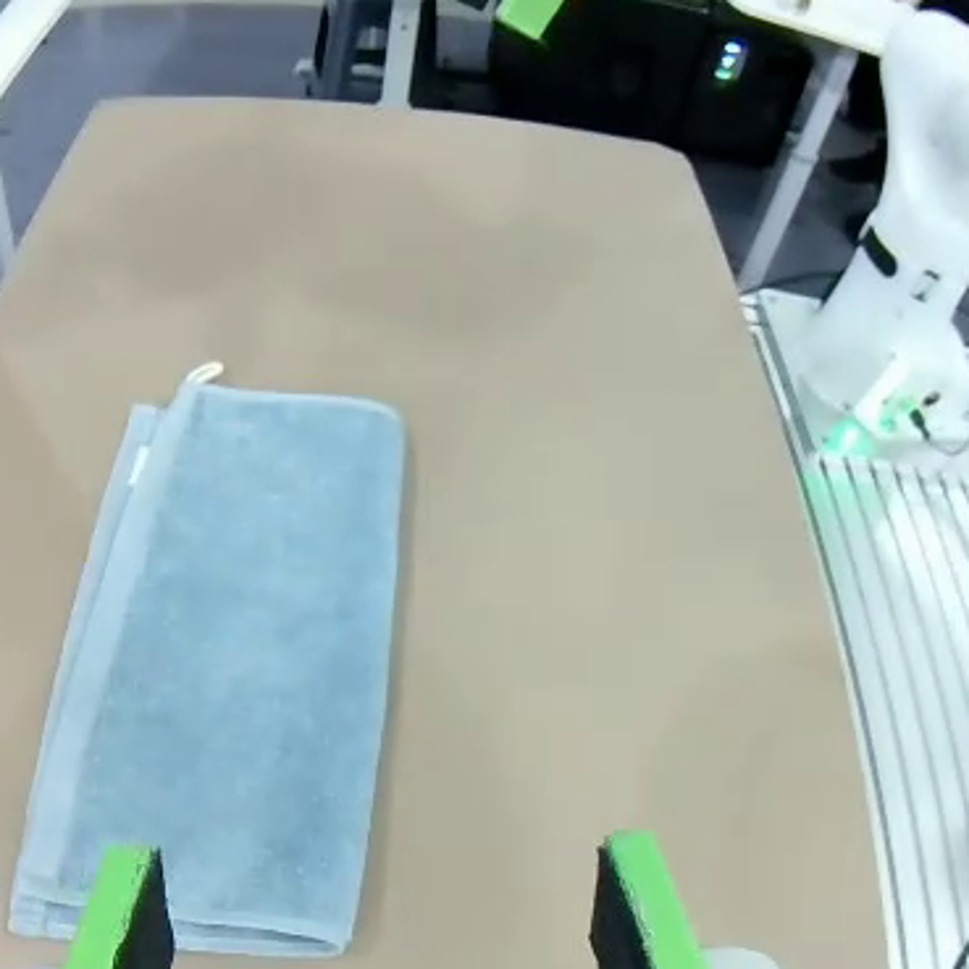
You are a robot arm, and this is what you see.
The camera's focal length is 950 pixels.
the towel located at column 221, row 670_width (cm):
18.1
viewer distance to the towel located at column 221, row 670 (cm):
51.1
